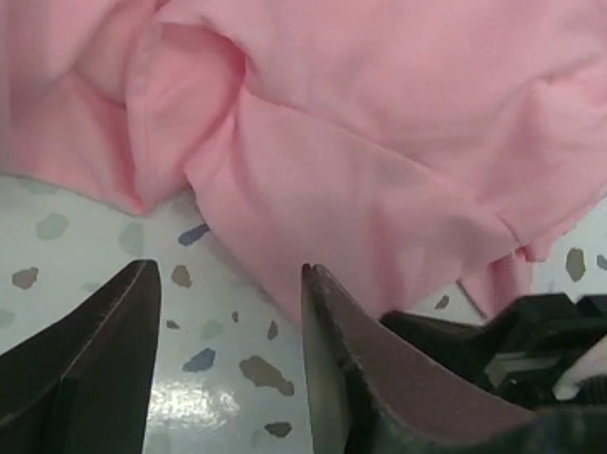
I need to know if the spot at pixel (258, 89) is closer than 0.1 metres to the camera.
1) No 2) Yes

1) No

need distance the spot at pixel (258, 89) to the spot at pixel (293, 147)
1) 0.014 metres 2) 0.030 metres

2) 0.030 metres

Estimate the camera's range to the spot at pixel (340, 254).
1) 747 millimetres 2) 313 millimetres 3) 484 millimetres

2) 313 millimetres

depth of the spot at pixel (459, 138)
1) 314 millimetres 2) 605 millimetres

1) 314 millimetres

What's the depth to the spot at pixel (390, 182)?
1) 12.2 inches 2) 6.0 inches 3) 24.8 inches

1) 12.2 inches

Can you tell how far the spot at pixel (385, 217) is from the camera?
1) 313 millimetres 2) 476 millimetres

1) 313 millimetres

